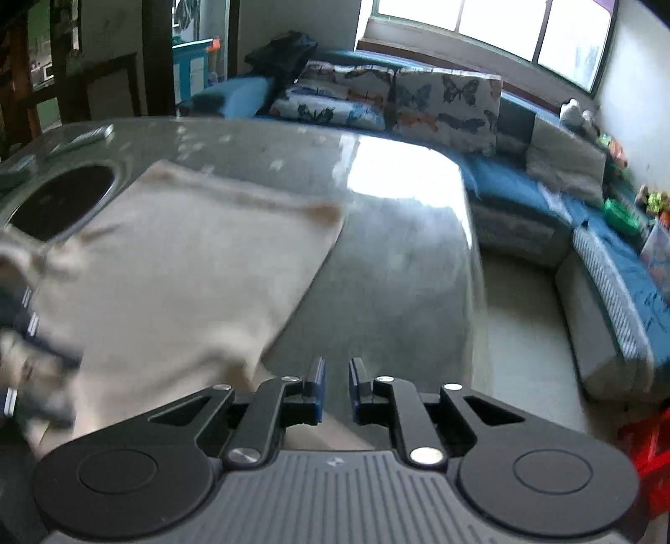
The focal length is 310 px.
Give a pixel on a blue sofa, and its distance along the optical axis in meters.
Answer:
[524,184], 1.250 meters

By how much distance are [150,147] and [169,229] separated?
27.4 centimetres

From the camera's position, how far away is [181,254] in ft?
0.83

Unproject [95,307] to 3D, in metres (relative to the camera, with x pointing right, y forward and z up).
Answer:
(-0.198, 0.201, -0.012)

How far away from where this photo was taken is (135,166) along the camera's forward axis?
0.37 meters

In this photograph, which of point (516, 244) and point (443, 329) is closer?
point (443, 329)

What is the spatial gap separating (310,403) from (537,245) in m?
1.49

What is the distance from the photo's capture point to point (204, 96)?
1030 millimetres

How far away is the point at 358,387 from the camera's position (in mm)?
105

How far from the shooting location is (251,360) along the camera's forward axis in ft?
0.65

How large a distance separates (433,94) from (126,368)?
1.70m

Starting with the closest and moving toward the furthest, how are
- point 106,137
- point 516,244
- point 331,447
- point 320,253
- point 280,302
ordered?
point 331,447 → point 280,302 → point 320,253 → point 106,137 → point 516,244

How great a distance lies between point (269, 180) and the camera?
0.35 m

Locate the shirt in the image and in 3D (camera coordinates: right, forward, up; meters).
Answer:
(180, 268), at (-0.132, 0.242, 0.021)

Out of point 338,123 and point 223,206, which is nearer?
point 223,206

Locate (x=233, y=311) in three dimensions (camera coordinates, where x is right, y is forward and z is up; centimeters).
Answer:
(-7.5, 21.9, -1.4)

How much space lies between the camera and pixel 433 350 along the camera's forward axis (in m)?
0.22

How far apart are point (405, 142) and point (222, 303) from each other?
1390 millimetres

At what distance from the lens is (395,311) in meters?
0.24
